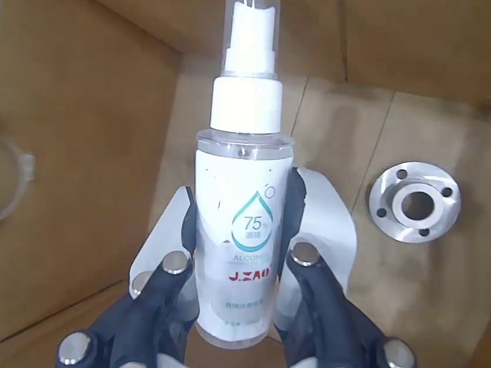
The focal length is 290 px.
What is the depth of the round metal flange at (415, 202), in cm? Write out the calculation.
Actual size ≈ 5.8 cm
Edges: (369, 202), (460, 202)
Size in pixels = 460 − 369 = 91 px
Distance from the camera = focal length × actual size / size in pixels = 290 × 5.8 / 91 = 18.5 cm
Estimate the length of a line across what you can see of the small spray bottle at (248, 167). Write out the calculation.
Actual size ≈ 3.7 cm
Edges: (195, 167), (290, 168)
Size in pixels = √((290 − 195)² + (168 − 167)²) = 95 px
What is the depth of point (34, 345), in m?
0.18
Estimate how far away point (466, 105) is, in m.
0.18
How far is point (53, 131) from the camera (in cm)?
17.0
